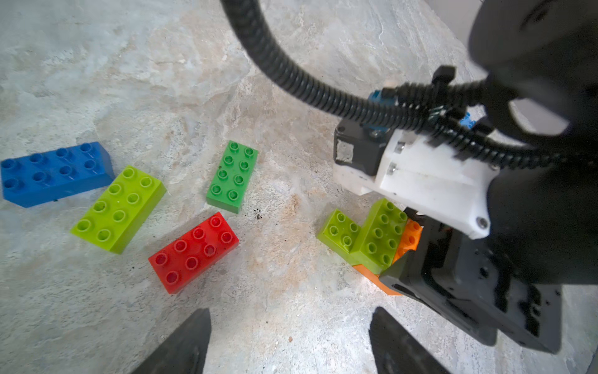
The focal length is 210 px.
[request] Turning the picture 90 degrees anticlockwise into portrait, which half would hold the lime brick at <117, 209>, the bottom or top?
[reply] bottom
[request] Suppose the blue brick at <54, 173> gets nudged to the left in the picture; would it end up more centred?
[reply] no
[request] If an object sitting exactly at the photo's centre swapped places with the red brick at <194, 252>, which way would the red brick at <194, 252> move, left or right?
[reply] right
[request] If your gaze crosses the photo side to side and lands on the red brick at <194, 252> earlier than the blue brick at <54, 173>, which edge is it heading toward, left or right?
[reply] left
[request] When packing items in order from the camera's right side to its left side, would the gripper be packed before the green brick at <232, 176>?
[reply] yes
